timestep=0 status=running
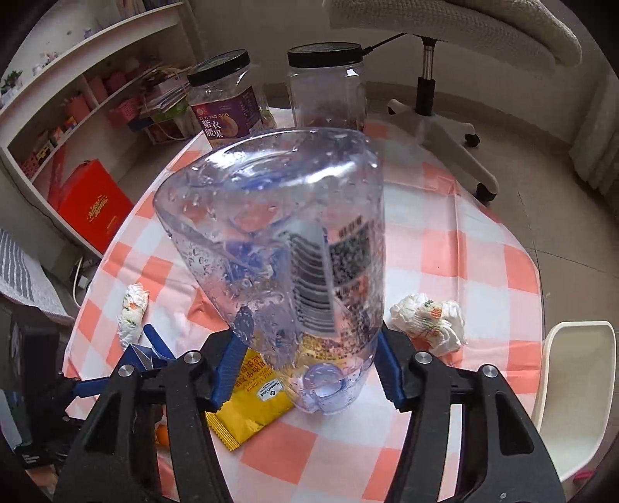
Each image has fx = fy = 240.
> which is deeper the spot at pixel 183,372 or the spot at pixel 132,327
the spot at pixel 132,327
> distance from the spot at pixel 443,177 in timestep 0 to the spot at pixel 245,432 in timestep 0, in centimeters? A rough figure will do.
approximately 36 cm
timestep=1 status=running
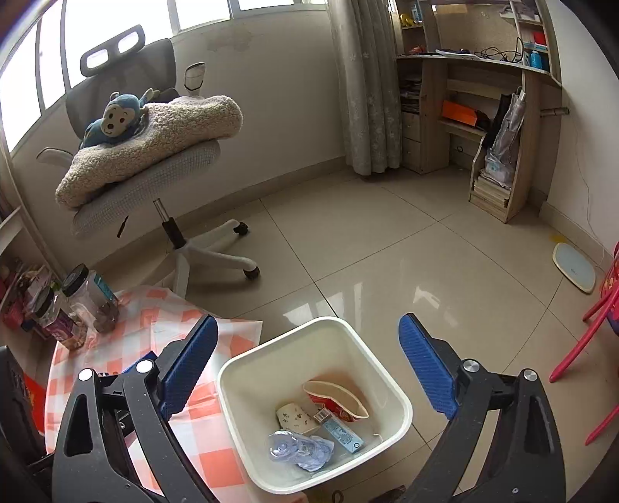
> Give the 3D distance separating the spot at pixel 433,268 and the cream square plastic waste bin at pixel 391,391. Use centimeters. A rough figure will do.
approximately 58 cm
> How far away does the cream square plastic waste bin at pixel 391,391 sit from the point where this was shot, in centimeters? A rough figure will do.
approximately 26 cm
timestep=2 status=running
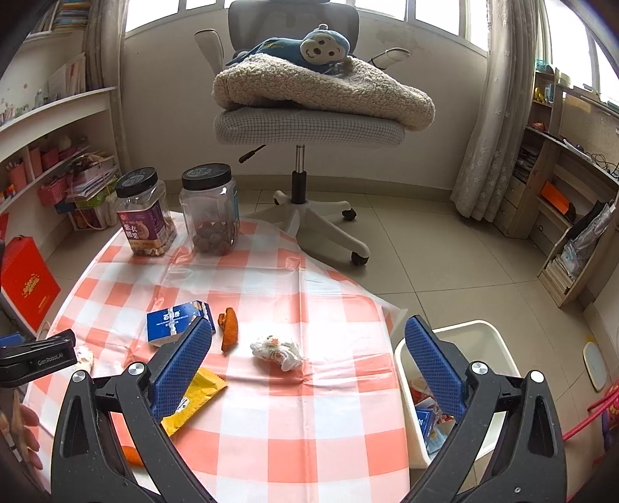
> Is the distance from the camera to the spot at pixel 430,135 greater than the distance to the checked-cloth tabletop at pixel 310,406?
yes
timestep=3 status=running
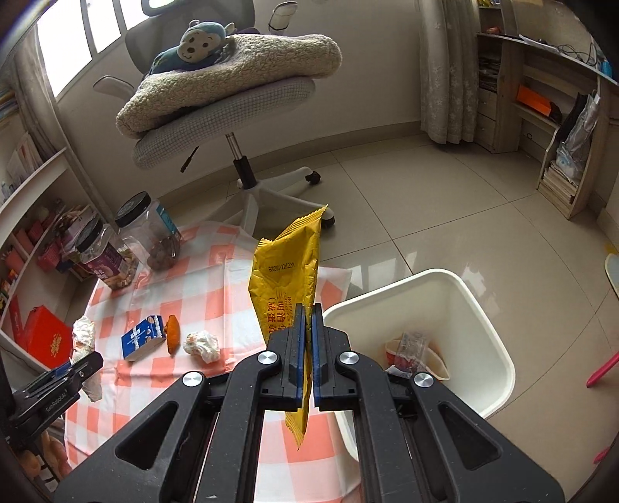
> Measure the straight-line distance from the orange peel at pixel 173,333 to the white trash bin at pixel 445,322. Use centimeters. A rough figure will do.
approximately 45 cm
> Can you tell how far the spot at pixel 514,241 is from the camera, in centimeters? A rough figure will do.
approximately 60 cm
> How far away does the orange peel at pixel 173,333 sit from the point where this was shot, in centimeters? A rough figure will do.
approximately 32 cm
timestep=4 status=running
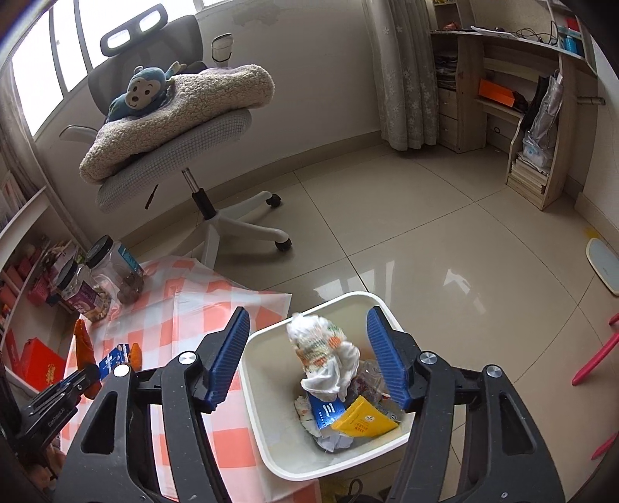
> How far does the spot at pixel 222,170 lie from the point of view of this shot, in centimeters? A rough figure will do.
approximately 121 cm
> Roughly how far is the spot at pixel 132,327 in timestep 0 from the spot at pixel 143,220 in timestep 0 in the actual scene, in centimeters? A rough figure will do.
approximately 20 cm
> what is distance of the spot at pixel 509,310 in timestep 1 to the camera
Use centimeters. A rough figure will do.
approximately 53 cm
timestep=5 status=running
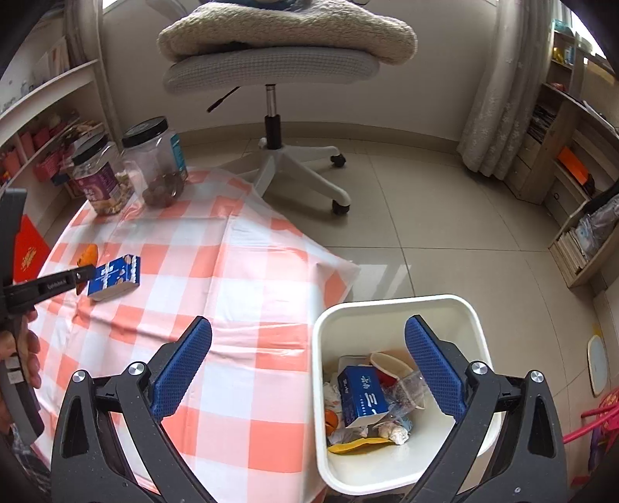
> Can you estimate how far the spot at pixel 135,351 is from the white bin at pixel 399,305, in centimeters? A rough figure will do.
approximately 34 cm
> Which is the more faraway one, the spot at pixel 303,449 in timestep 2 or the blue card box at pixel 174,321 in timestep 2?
the blue card box at pixel 174,321 in timestep 2
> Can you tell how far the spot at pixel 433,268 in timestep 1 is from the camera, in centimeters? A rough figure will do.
approximately 74 cm
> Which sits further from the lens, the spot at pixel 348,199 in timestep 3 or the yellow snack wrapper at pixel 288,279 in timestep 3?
the spot at pixel 348,199 in timestep 3
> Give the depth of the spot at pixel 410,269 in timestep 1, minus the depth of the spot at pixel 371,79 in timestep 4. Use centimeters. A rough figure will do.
-30 cm
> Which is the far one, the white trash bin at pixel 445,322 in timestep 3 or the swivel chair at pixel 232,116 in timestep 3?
the swivel chair
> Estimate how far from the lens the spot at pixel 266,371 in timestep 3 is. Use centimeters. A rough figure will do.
approximately 7 cm
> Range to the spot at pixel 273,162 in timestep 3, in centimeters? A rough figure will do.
approximately 125 cm
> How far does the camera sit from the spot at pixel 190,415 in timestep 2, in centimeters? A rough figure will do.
approximately 20 cm
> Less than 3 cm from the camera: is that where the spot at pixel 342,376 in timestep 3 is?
no
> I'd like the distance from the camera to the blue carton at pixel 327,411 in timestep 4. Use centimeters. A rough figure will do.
approximately 35 cm
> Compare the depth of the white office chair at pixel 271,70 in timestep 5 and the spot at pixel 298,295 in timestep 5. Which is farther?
the white office chair at pixel 271,70 in timestep 5
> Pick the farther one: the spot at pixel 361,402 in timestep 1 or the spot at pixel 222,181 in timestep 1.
the spot at pixel 222,181 in timestep 1
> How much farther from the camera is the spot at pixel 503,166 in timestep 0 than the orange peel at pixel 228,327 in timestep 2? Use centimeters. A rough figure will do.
33 cm
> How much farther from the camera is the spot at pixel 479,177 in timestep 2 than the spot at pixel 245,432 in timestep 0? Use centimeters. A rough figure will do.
85 cm
